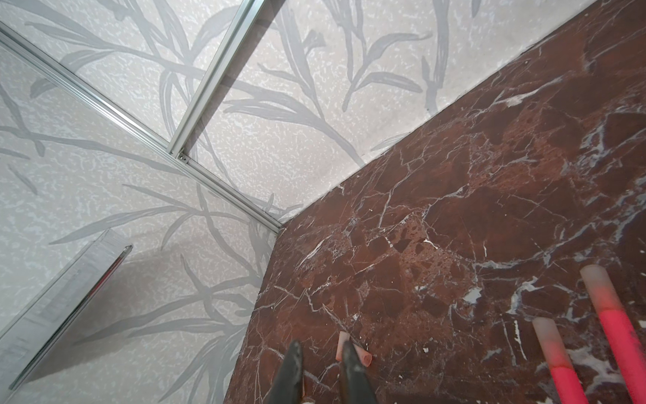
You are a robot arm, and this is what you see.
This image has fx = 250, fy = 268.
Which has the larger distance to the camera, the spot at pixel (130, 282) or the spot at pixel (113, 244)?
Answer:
the spot at pixel (130, 282)
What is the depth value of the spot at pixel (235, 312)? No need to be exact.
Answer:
approximately 699mm
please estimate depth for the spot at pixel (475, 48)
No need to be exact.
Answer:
approximately 482mm
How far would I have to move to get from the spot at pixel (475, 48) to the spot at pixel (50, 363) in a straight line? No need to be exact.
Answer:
approximately 949mm
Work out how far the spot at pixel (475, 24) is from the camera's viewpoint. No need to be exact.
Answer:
approximately 461mm
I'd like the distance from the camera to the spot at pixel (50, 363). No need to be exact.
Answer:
approximately 439mm
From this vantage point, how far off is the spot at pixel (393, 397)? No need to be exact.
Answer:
approximately 284mm
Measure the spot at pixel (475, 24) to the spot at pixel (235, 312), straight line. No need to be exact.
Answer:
approximately 816mm
